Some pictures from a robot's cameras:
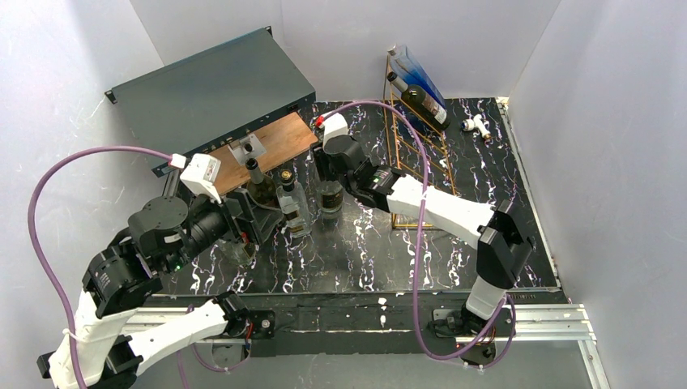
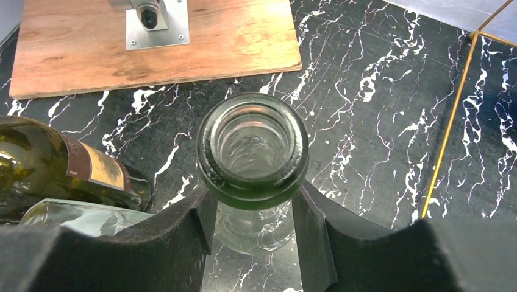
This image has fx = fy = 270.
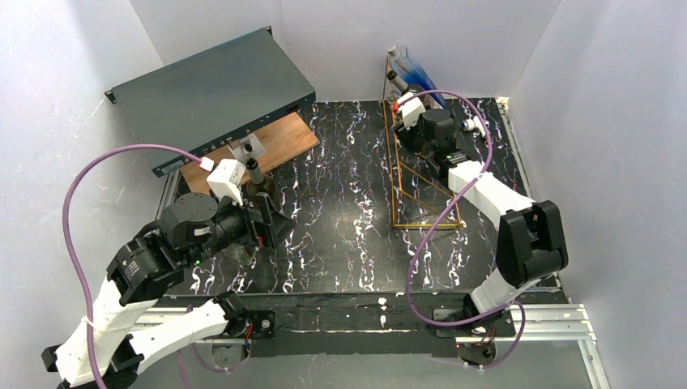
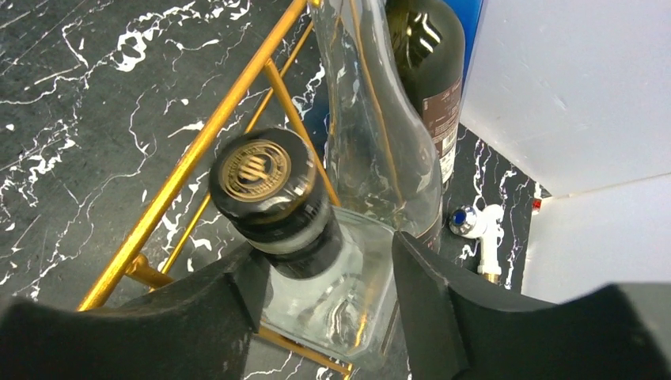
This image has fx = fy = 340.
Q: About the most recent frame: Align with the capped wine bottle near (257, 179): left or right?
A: Pretty sure it's left.
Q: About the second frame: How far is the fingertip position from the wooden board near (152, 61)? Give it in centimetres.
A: The gap is 34.0 cm.
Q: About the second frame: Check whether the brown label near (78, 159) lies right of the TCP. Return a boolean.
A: false
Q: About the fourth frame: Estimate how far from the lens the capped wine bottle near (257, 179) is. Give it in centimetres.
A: Around 8.6 cm.
